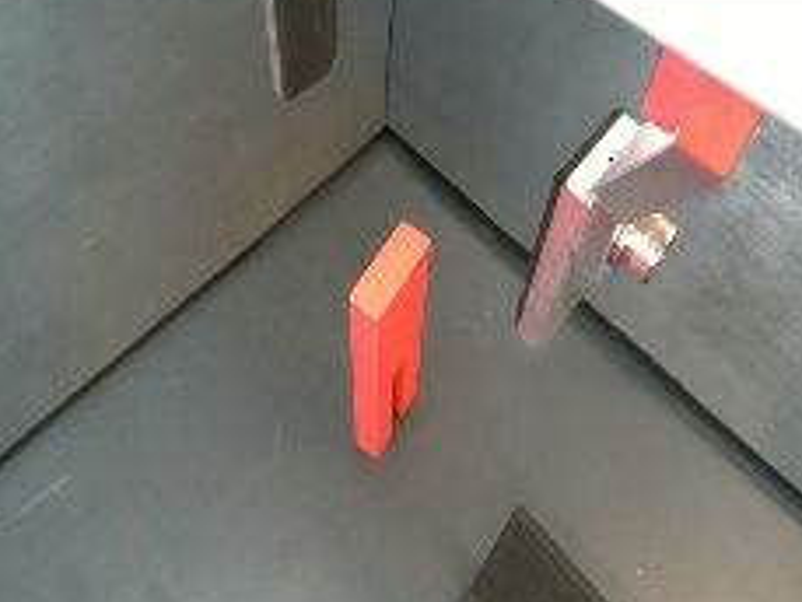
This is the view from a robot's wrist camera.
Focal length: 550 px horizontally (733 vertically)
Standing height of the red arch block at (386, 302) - 101 mm
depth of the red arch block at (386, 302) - 223 mm
